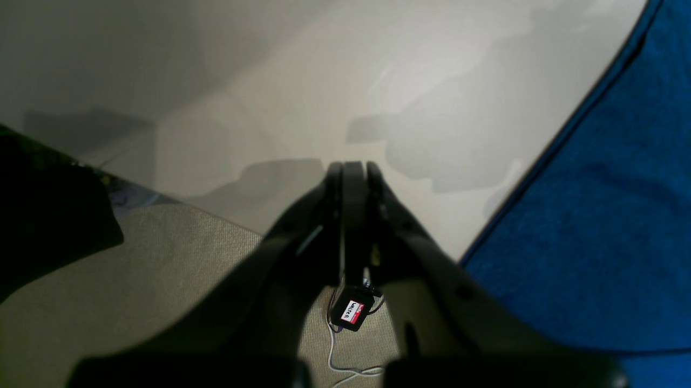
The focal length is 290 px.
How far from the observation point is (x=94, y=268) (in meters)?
0.92

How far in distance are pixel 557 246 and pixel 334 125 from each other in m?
0.15

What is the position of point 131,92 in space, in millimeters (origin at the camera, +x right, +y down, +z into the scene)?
(-95, -45, 126)

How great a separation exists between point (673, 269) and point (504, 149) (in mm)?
156

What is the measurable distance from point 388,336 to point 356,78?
3.758ft

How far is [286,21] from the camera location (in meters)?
0.13

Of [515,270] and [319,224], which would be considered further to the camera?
[515,270]

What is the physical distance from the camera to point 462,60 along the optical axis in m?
0.14

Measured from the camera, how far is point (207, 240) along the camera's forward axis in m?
0.93

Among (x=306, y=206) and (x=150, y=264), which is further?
(x=150, y=264)

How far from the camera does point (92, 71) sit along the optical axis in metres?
0.12

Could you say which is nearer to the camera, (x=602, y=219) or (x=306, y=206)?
(x=306, y=206)

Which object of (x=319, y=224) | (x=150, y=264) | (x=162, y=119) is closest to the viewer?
(x=319, y=224)

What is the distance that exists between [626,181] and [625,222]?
0.03 metres

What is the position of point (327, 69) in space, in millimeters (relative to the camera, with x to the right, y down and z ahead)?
(-11, -58, 133)

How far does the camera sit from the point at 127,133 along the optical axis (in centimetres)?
12.9

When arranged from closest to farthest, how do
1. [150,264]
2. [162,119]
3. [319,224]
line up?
1. [319,224]
2. [162,119]
3. [150,264]

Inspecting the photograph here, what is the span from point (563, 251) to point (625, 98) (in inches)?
3.55

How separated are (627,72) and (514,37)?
0.07m

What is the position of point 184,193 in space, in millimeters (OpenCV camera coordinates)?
(-79, -2, 138)

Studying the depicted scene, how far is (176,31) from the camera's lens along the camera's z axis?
12.3cm

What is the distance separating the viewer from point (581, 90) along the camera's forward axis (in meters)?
0.15

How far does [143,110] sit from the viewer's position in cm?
12.8
